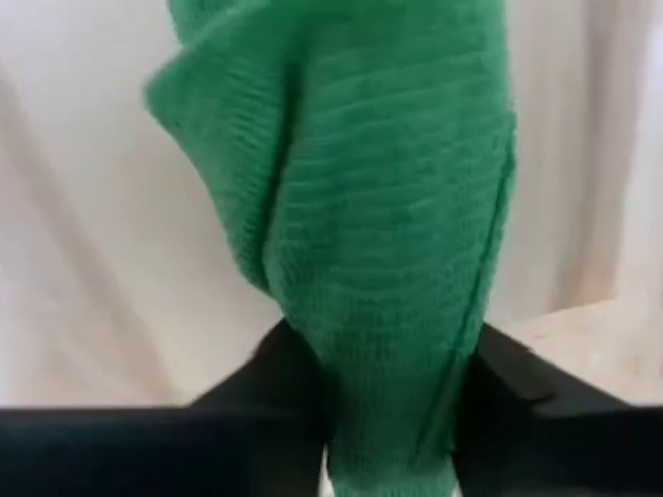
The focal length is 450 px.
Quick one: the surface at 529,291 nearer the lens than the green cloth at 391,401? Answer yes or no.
No.

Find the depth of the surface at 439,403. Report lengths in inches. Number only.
3.3

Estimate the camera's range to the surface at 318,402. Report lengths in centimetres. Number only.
8.2

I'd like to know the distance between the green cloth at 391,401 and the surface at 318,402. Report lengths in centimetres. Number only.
1.3

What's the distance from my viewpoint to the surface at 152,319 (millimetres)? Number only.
112

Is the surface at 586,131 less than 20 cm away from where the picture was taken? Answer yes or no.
Yes.

